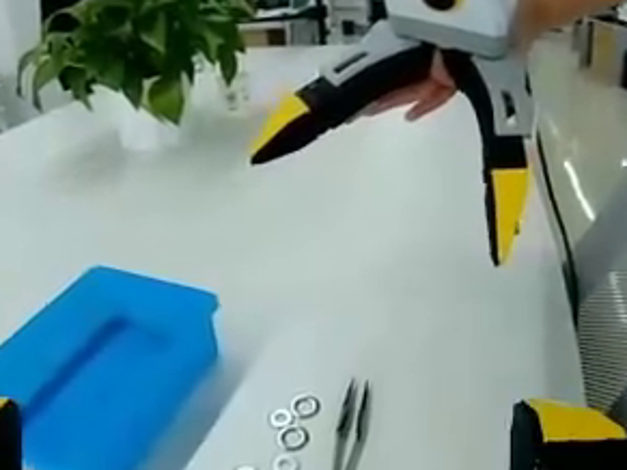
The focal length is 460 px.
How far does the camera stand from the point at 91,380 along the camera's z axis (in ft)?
0.97

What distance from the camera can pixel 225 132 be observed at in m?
0.79

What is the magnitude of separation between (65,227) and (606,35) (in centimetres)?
575.5

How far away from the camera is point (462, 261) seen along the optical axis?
1.376 feet

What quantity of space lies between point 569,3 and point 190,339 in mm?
365

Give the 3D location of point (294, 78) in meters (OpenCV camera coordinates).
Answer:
(-0.047, -0.416, 1.165)

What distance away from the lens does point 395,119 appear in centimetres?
80.7

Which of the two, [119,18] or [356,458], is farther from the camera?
[119,18]

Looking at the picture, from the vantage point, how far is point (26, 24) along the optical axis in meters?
2.46

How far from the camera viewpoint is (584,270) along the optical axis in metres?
0.38

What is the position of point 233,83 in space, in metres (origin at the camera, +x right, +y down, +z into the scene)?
(-0.148, -0.287, 0.818)

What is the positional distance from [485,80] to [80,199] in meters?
0.55

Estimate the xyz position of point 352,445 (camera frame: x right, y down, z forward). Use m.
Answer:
(0.026, 0.129, 0.258)

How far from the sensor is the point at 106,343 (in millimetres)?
332

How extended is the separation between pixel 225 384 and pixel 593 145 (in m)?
3.50

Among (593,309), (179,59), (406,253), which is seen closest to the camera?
(593,309)

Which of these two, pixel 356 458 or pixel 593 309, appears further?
pixel 593 309

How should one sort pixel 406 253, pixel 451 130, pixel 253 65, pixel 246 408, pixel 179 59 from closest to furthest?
pixel 246 408, pixel 406 253, pixel 179 59, pixel 451 130, pixel 253 65

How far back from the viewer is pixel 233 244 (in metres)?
0.46

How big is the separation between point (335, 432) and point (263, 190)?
36.3cm

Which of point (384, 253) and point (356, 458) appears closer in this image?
point (356, 458)

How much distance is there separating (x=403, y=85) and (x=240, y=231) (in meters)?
0.27

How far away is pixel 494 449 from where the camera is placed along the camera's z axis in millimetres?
244
